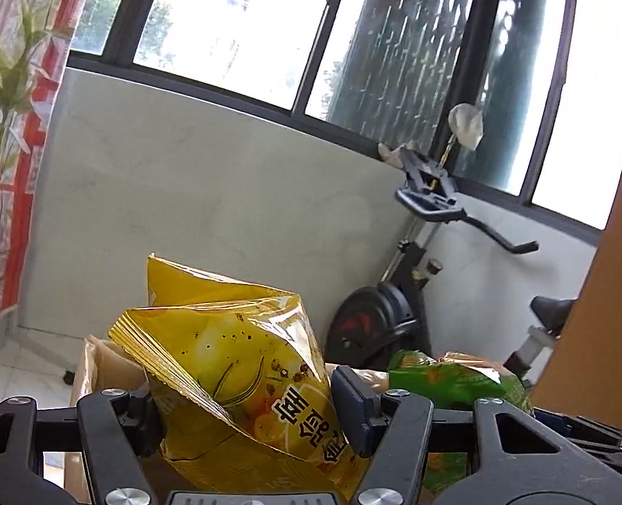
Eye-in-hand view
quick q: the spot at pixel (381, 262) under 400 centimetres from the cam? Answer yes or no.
yes

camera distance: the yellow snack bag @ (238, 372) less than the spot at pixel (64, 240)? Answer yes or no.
yes

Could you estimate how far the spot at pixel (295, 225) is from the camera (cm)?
163.8 centimetres.

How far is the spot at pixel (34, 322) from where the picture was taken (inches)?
Close to 52.6 inches.

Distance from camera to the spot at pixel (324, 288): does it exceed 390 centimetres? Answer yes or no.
no

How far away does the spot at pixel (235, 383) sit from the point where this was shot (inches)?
Close to 4.8 inches.

